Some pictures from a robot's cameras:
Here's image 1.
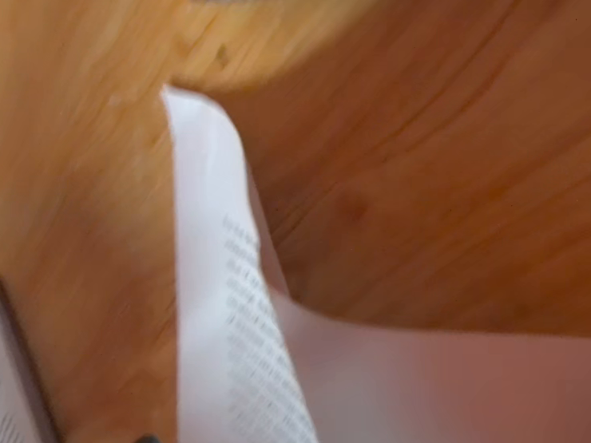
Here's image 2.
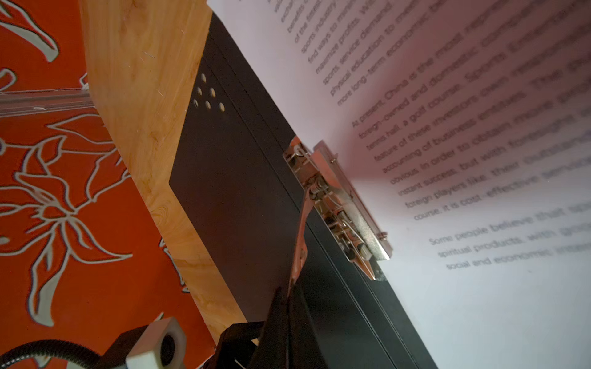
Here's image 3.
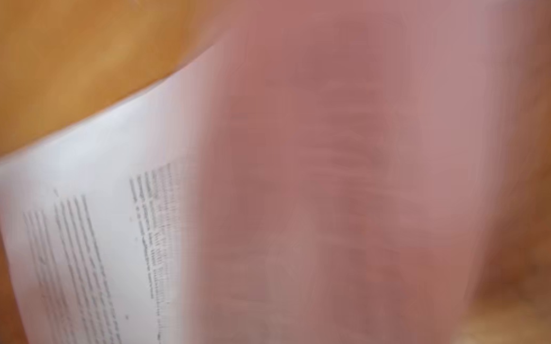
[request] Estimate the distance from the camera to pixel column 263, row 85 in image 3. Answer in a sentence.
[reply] Pixel column 263, row 85 in image 3 sits 13.7 centimetres from the camera.
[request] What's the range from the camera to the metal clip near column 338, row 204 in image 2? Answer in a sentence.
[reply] The metal clip near column 338, row 204 in image 2 has a depth from the camera of 12.7 centimetres.
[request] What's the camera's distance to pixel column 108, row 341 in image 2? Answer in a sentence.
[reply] The estimated depth of pixel column 108, row 341 in image 2 from the camera is 47.2 centimetres.
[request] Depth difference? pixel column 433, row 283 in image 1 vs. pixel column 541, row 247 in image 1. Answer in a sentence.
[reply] The offset in depth of pixel column 433, row 283 in image 1 relative to pixel column 541, row 247 in image 1 is 2.4 centimetres.
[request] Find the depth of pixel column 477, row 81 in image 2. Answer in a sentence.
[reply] In camera coordinates, pixel column 477, row 81 in image 2 has a depth of 7.4 centimetres.
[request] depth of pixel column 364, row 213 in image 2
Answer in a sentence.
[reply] Pixel column 364, row 213 in image 2 sits 12.0 centimetres from the camera.
